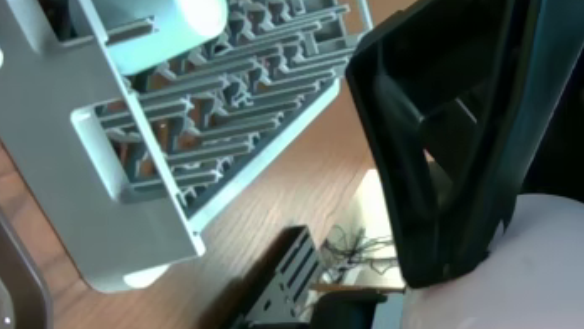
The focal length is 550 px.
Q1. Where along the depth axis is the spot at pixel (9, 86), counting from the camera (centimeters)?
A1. 35.2 cm

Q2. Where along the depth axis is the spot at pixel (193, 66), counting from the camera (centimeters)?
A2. 54.3 cm

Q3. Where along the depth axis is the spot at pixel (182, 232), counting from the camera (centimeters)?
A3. 35.8 cm

